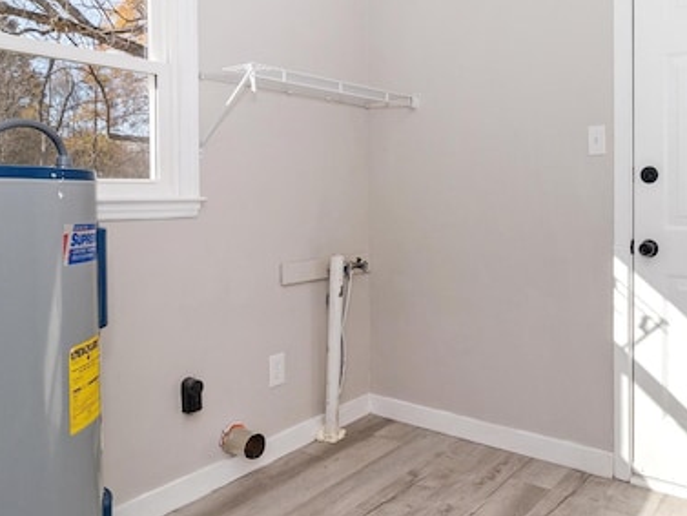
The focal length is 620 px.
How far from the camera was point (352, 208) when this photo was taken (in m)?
3.10

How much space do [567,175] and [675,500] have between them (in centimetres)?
130

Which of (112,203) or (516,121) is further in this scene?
(516,121)

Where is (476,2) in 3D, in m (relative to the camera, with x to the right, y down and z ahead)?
(0.60, -1.14, 2.65)

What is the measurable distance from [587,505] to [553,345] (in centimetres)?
63

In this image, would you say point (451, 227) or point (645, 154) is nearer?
point (645, 154)

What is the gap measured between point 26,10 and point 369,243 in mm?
1743

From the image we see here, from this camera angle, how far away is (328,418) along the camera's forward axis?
2901mm

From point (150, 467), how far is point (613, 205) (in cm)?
197

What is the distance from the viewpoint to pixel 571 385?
250cm

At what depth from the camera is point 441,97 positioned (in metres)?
2.82

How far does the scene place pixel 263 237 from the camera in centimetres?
269

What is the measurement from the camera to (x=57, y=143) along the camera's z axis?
1.55m

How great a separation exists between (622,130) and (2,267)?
2.03 m

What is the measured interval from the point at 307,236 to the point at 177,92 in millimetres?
851

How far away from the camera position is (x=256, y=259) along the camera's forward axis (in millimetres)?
2671

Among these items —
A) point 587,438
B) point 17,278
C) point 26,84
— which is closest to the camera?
point 17,278

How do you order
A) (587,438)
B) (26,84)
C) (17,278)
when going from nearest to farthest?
(17,278), (26,84), (587,438)

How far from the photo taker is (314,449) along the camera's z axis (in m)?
2.84

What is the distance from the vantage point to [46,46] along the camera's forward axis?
6.77ft

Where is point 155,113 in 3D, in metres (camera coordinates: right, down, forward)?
(-0.68, -0.54, 2.38)

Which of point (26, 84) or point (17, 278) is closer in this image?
point (17, 278)

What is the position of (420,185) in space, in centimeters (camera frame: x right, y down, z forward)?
(38, -35, 295)
